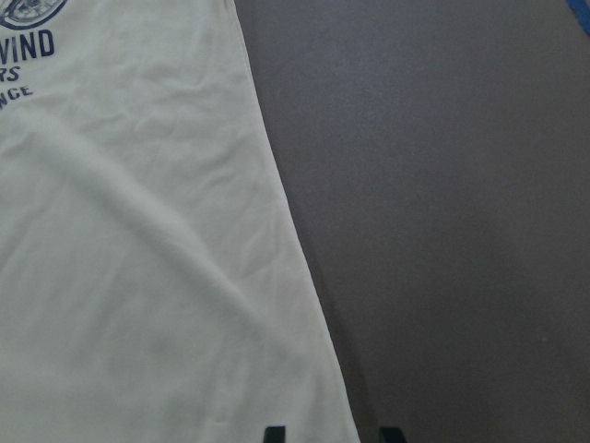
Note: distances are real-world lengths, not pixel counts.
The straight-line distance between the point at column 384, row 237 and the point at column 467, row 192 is 4.6 cm.
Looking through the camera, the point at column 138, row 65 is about 24.7 cm away.
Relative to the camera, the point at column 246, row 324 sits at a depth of 18.3 cm.
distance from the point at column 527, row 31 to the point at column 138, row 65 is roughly 22.0 cm
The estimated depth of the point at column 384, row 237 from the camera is 19.6 cm.
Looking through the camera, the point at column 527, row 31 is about 23.4 cm away.
